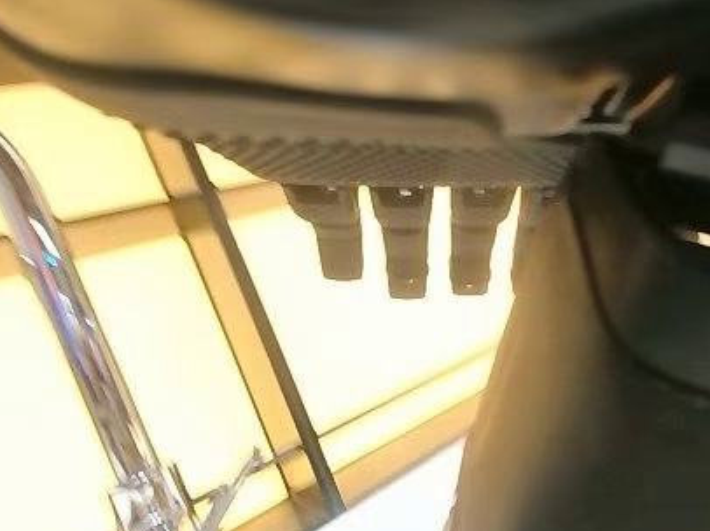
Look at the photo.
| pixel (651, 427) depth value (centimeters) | 5.1 |
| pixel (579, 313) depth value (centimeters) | 5.5 |
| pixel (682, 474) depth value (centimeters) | 5.2 |
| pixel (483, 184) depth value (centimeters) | 7.9 |
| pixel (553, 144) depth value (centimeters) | 6.2 |
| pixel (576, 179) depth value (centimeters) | 5.8 |
